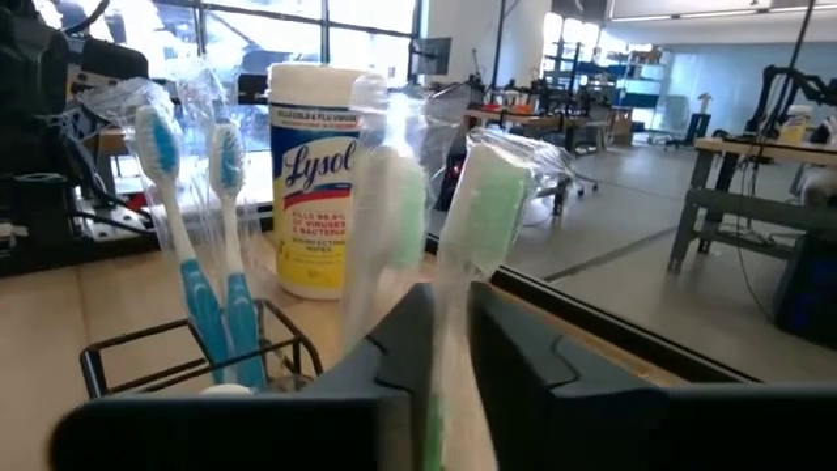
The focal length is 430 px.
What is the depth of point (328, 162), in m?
0.359
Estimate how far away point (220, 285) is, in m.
0.182
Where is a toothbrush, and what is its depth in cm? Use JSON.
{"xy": [158, 145], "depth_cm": 16.3}
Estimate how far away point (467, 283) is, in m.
0.105
